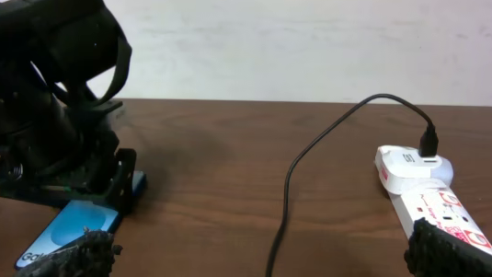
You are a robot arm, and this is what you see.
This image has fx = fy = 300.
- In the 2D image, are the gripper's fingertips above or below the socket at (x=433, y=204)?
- below
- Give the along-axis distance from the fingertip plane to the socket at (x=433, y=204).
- 18.3 centimetres
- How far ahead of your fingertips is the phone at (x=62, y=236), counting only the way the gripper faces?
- 16.9 centimetres
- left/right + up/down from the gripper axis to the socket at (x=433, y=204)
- 18.6 centimetres to the right and 11.0 centimetres down
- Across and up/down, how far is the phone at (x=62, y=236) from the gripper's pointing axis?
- 19.9 centimetres to the left and 14.2 centimetres down
